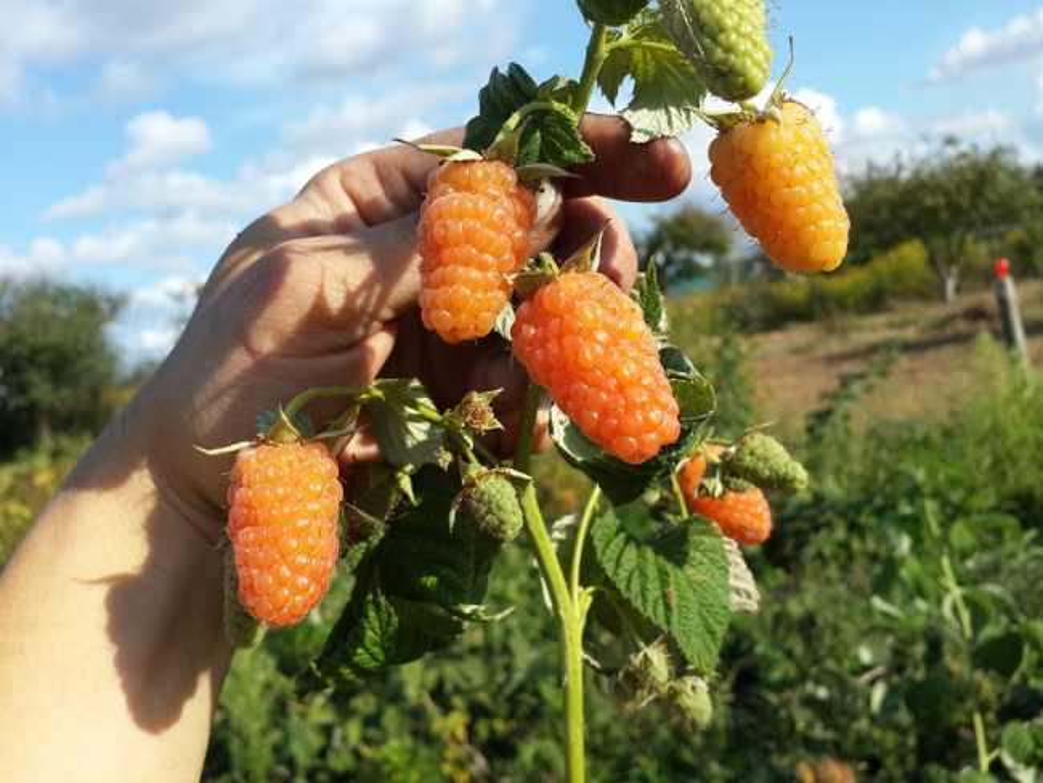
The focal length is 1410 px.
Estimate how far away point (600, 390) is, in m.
0.253
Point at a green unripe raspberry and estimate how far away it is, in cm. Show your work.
Location: (238, 612)
Edge pixels: (225, 547), (247, 647)
Size in pixels = √((247 − 225)² + (647 − 547)²) = 102 px
Physical size ≈ 2.1 cm
Distance from the camera = focal length × physical size / size in pixels = 1410 × 2.1 / 102 = 29.0 cm
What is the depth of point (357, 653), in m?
0.322
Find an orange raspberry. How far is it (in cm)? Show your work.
Location: (599, 365)
Edge pixels: (544, 286), (658, 450)
Size in pixels = √((658 − 544)² + (450 − 286)²) = 200 px
Physical size ≈ 3.6 cm
Distance from the camera = focal length × physical size / size in pixels = 1410 × 3.6 / 200 = 25.4 cm
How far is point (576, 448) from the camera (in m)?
0.283
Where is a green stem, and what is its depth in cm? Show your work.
Location: (559, 599)
Edge pixels: (530, 384), (584, 778)
Size in pixels = √((584 − 530)² + (778 − 384)²) = 398 px
Physical size ≈ 8.7 cm
Distance from the camera = focal length × physical size / size in pixels = 1410 × 8.7 / 398 = 30.8 cm
